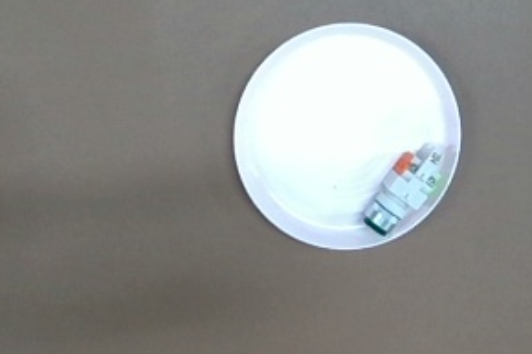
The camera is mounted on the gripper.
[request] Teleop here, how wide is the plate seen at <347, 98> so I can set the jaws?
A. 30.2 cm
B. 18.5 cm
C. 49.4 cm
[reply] B. 18.5 cm
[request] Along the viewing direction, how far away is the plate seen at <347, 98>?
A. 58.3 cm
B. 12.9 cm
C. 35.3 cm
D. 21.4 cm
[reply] A. 58.3 cm
